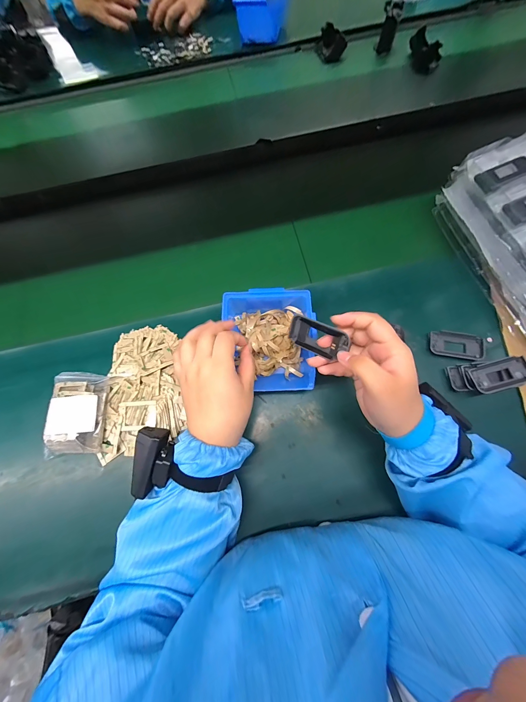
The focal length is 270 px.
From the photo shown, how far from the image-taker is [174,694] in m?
0.173

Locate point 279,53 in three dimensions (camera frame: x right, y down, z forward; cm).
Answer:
(4.0, -71.8, 65.2)

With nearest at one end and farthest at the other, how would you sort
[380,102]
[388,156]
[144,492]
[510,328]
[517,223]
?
[144,492], [517,223], [510,328], [388,156], [380,102]

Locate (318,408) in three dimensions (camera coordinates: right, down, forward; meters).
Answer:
(0.080, 0.083, 0.389)

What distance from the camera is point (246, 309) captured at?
1.394 ft

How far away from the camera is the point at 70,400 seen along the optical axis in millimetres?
378

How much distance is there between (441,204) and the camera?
46.3 centimetres

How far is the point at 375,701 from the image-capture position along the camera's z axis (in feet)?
0.519

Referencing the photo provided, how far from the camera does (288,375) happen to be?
39.4 centimetres

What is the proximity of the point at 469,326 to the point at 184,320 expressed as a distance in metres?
0.491

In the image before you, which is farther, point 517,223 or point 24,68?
point 24,68

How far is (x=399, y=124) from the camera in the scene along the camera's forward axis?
1.960ft

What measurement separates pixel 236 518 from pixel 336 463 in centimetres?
15.1

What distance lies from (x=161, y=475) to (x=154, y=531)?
0.172ft

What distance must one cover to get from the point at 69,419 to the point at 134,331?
151mm

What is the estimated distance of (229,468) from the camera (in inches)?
11.15

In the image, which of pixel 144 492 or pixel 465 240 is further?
pixel 465 240

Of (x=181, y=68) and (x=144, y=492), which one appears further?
(x=181, y=68)

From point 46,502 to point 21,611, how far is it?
0.121 m

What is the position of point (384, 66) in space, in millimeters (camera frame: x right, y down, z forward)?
(298, -695, 661)

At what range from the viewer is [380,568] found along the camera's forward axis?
24.1cm

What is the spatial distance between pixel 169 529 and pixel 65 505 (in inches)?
7.55

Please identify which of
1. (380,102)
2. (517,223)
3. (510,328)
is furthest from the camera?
(380,102)
